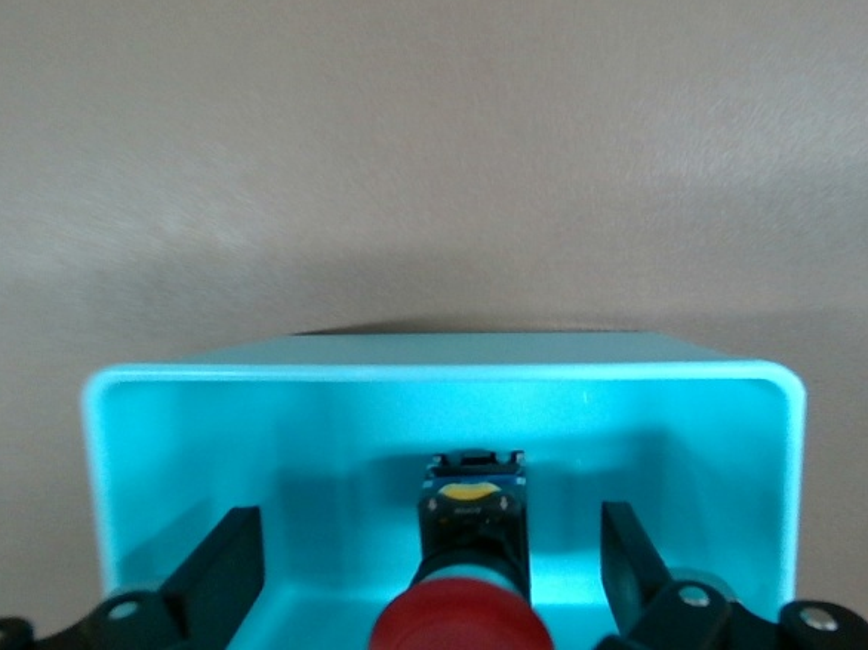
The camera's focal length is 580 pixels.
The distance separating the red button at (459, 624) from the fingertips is 5.3 cm.
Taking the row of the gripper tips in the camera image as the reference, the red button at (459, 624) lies below it.
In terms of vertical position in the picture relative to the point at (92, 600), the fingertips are further up.
